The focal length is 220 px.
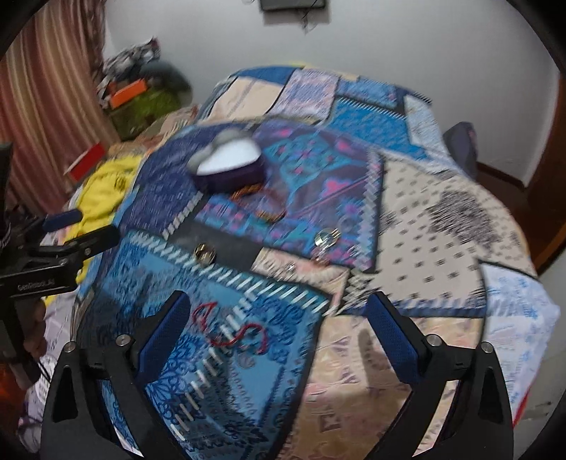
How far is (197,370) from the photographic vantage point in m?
0.129

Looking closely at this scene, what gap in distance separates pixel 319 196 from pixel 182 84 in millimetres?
1734

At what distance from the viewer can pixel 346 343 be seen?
143 mm

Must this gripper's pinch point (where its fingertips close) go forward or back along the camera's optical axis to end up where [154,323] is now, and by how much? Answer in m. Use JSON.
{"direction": "back", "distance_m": 0.051}

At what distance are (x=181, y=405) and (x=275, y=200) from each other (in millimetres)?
225

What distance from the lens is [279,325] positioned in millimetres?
162

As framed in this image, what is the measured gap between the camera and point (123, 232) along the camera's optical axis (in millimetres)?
245

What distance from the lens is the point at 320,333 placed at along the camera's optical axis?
0.515ft

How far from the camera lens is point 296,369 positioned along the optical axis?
13.6 centimetres

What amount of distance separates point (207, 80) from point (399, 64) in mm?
1370

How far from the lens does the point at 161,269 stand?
7.61 inches

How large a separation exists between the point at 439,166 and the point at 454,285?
276mm

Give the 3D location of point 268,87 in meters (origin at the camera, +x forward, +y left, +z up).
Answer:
(0.597, 0.023, 0.477)

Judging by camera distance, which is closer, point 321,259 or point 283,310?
point 283,310

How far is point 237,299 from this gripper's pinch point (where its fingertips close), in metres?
0.060

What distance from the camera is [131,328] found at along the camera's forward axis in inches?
6.09

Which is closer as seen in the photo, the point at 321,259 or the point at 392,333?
the point at 392,333

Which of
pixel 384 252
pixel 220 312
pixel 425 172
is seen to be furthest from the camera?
pixel 425 172

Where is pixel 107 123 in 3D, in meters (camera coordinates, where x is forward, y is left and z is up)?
(1.215, 1.380, 0.905)

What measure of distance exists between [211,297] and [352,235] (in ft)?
0.494

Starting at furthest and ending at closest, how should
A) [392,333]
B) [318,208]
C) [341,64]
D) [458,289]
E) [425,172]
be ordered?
1. [341,64]
2. [425,172]
3. [318,208]
4. [458,289]
5. [392,333]

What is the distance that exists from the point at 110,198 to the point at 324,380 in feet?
1.864

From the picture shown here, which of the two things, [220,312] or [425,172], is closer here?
[220,312]

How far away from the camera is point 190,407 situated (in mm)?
107

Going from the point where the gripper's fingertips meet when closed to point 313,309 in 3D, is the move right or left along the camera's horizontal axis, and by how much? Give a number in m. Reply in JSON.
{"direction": "right", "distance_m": 0.031}

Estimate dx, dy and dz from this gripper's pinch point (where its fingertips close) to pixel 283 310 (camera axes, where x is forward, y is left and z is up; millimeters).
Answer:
(40, -5, -25)

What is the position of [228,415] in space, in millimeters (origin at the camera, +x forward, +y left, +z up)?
(105, 31, -120)
